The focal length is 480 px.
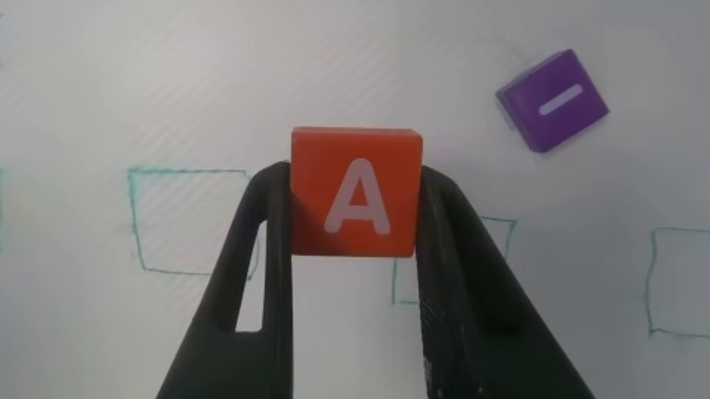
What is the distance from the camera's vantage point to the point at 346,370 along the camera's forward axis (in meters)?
0.23

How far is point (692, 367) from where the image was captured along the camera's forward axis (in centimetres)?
22.6

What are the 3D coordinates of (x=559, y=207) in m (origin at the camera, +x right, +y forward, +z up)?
(0.088, 0.215, -0.004)

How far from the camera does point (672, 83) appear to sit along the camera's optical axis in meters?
0.21

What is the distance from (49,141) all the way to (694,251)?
0.953 ft

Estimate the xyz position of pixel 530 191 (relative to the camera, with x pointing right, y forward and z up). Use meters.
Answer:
(0.075, 0.213, 0.003)

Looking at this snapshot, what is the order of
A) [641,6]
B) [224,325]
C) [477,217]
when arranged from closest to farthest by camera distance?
[224,325] → [477,217] → [641,6]

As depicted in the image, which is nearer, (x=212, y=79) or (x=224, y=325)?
(x=224, y=325)

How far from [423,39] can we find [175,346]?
0.18m

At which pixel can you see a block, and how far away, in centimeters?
(355, 191), 11.3 centimeters

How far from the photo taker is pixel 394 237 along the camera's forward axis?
0.12m

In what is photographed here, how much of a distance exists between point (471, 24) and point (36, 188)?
208mm

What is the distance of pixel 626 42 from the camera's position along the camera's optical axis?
205 mm

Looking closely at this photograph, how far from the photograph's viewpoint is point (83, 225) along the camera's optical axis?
0.705 ft

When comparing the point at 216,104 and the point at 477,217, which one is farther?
the point at 216,104

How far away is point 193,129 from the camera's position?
0.21 meters

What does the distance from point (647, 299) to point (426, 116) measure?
0.13 m

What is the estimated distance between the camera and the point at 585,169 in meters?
0.21
